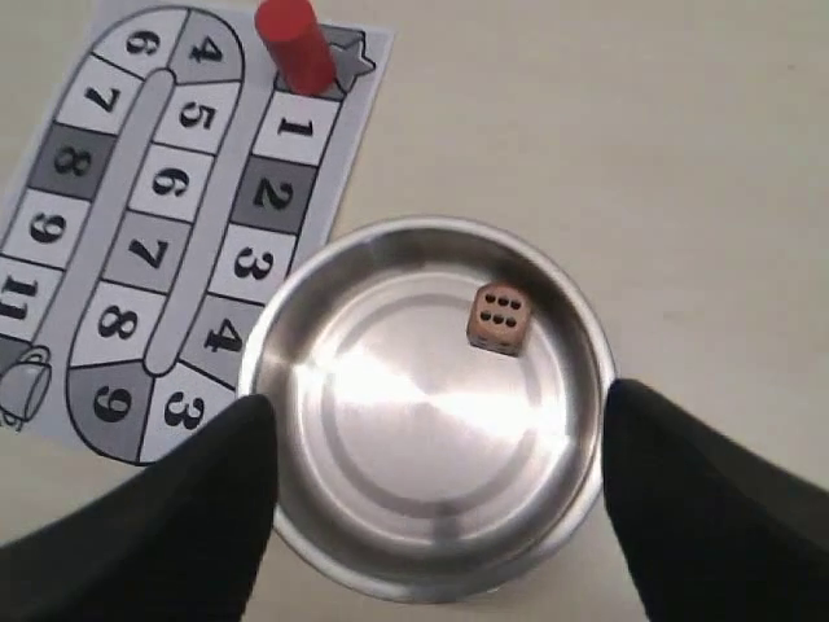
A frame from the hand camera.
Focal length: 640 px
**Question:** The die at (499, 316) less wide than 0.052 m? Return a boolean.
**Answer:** true

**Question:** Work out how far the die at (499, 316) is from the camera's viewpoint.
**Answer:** 32.2 cm

